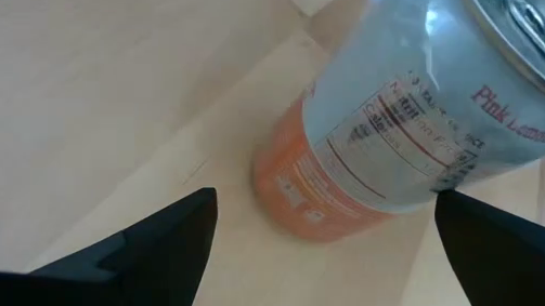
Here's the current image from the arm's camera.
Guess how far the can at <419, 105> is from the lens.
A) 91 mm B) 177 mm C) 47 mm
A
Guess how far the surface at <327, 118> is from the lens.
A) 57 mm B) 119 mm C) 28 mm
B
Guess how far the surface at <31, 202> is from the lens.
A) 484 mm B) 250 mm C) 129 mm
C
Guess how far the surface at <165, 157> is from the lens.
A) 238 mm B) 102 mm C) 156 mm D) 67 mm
C
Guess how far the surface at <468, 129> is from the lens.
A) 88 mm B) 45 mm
A
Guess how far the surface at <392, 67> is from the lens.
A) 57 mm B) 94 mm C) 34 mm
B
